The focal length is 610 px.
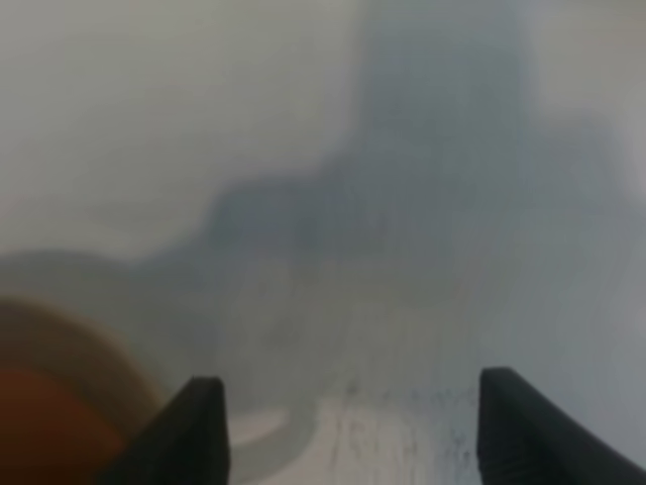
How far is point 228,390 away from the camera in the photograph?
0.16 meters

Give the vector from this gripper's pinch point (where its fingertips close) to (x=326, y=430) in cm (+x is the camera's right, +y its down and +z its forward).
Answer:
(-0.3, 2.0, 4.9)

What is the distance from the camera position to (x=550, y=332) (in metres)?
0.18

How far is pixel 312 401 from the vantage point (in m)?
0.17

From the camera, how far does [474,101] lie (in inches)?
7.17

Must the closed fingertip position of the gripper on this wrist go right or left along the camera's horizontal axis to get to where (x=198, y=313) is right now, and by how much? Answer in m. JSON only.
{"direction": "left", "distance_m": 0.038}

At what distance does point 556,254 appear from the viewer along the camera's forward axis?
0.18 meters

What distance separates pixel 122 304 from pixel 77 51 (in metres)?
0.07

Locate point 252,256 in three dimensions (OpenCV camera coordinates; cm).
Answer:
(-1.9, 0.3, 16.8)

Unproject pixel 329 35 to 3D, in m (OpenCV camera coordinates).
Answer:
(0.002, -0.061, 0.176)

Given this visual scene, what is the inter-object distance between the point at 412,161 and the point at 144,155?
0.246 ft

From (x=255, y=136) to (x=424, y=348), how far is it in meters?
0.08

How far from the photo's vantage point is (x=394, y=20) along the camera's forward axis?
18.0 cm

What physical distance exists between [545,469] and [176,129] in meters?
0.12

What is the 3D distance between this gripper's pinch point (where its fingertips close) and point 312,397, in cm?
5.0

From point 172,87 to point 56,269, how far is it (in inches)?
2.26

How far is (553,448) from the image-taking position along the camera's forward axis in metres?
0.10

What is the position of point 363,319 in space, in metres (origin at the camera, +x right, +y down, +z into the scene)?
(0.012, 0.021, 0.172)

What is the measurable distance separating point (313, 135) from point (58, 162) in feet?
0.23

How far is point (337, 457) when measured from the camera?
0.554 ft

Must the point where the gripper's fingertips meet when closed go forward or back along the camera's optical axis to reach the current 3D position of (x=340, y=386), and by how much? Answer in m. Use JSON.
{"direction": "forward", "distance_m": 0.050}

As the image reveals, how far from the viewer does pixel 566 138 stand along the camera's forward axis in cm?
18.6
